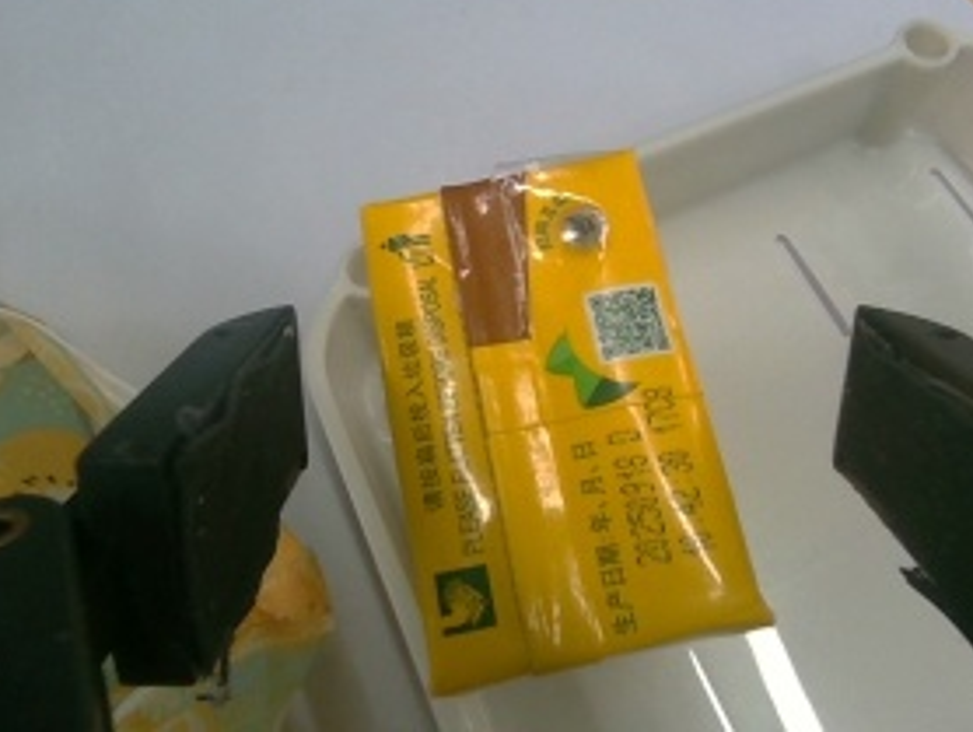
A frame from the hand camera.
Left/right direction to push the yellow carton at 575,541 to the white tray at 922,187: right.
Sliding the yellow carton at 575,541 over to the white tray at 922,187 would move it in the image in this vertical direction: up.
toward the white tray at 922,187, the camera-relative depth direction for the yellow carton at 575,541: farther
